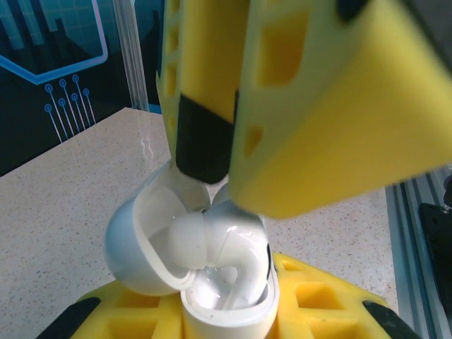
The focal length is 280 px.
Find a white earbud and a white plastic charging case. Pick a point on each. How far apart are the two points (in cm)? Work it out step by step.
White earbud: at (223, 236), depth ≈ 5.7 cm
White plastic charging case: at (138, 261), depth ≈ 4.8 cm
Offset across the image ≈ 1.5 cm
Depth offset = 5.7 − 4.8 = 0.9 cm
Distance = √(offset across the image² + depth offset²) = √(1.5² + 0.9²) = 1.7 cm
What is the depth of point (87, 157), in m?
0.597
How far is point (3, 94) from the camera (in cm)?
51.2
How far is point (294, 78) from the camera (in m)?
0.037
